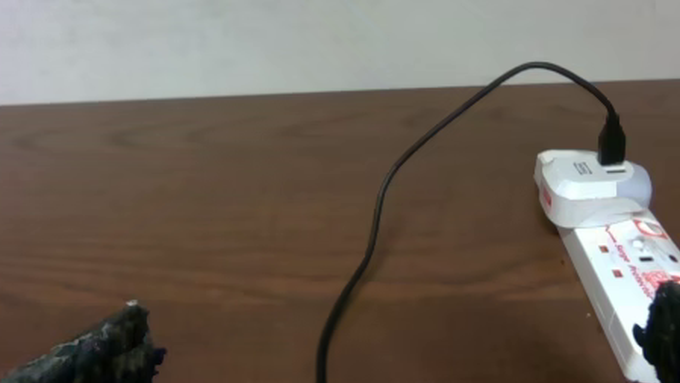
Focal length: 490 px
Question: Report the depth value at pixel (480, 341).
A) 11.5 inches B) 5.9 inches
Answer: A

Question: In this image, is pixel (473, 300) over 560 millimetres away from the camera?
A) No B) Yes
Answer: A

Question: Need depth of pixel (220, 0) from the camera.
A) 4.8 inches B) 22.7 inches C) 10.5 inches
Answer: B

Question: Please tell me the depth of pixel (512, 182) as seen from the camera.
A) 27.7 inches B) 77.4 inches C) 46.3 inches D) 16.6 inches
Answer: D

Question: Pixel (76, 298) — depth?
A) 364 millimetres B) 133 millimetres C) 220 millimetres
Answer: A

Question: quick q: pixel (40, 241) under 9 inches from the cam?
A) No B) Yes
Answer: A

